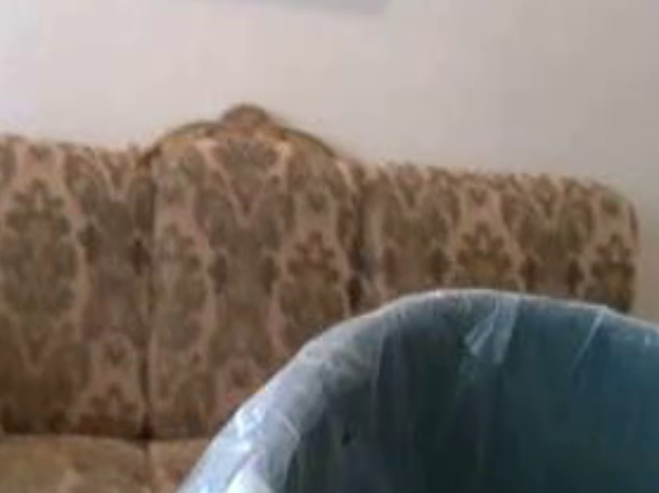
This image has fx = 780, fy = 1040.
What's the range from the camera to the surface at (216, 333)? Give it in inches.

72.7

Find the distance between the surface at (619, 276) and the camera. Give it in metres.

2.186

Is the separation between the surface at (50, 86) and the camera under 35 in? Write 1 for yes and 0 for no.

0

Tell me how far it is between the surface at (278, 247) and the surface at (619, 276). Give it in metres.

0.920

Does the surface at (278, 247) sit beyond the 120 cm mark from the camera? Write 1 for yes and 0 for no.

1

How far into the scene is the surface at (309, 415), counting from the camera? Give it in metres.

0.271

